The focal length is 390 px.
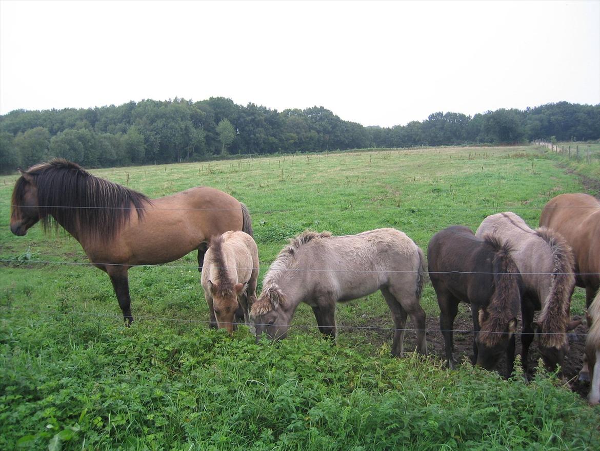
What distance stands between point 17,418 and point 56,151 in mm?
14269

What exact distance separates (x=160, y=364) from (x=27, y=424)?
1190mm

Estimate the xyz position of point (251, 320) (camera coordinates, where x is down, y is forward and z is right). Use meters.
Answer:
(1.24, 5.04, -0.63)

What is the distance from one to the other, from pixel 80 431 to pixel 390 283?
3.93 meters

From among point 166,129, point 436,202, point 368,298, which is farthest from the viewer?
point 166,129

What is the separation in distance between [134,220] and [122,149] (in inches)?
697

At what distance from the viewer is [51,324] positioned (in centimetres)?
448

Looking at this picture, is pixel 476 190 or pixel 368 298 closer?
pixel 368 298

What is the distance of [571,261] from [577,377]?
1327 mm

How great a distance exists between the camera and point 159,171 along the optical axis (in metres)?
24.2

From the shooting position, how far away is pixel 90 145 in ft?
58.0

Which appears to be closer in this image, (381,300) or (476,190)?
(381,300)

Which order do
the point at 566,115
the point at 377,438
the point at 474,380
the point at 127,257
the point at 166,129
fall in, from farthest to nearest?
the point at 566,115
the point at 166,129
the point at 127,257
the point at 474,380
the point at 377,438

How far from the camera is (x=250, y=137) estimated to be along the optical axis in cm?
6619

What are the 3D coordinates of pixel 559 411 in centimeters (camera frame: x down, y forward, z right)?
(150, 313, 210)

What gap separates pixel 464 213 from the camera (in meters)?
11.8

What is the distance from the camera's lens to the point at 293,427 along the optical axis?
298cm

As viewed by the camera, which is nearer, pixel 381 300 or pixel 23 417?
pixel 23 417

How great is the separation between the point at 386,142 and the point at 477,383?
248ft

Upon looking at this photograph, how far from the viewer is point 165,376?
12.2 feet

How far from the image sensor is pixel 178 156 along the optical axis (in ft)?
109

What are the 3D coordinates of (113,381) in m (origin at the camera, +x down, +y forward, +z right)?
(1.42, 3.51, -1.69)

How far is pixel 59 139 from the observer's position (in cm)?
1529
